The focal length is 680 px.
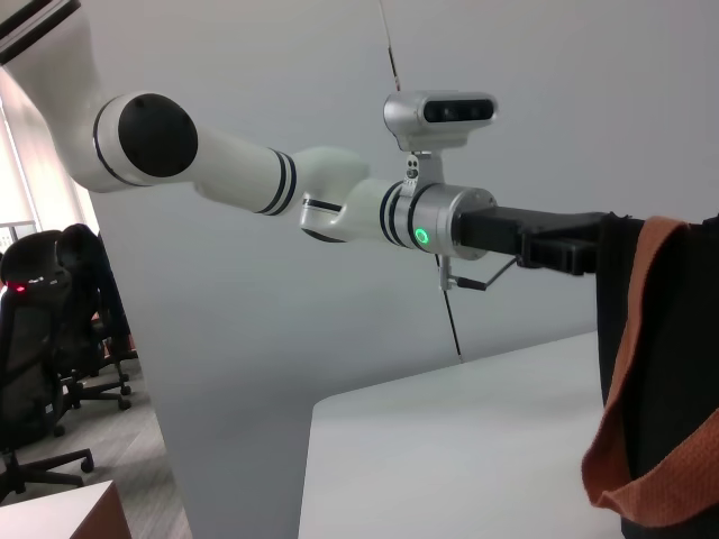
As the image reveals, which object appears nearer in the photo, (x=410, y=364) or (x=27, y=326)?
(x=410, y=364)

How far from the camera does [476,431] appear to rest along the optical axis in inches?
25.58

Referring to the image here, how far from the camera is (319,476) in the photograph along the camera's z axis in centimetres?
63.7

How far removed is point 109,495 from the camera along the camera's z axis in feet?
4.109

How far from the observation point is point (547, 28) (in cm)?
81.5

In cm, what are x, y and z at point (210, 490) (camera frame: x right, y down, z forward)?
(-20.4, 28.6, 89.3)

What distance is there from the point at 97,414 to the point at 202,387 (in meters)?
2.824

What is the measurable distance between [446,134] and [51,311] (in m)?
2.573

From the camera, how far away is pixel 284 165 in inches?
21.90

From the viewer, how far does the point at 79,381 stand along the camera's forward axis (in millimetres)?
3564

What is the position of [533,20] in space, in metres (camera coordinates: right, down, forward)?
(0.197, -0.297, 0.813)

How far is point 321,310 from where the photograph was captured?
859 mm

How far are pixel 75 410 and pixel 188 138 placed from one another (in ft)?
11.451

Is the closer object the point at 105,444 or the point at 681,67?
the point at 681,67

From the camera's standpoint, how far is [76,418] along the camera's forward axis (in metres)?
3.434

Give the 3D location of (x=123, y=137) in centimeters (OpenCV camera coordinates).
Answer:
(-16.4, -9.0, 45.9)

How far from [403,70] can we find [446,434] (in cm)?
42.9

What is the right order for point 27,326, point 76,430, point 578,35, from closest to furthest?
point 578,35, point 27,326, point 76,430

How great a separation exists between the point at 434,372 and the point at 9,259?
234.4cm

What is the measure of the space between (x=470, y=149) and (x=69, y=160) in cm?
49.1

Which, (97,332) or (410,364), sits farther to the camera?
(97,332)

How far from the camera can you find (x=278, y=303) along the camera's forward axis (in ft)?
2.809

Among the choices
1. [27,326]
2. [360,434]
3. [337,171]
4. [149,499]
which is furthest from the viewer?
[27,326]
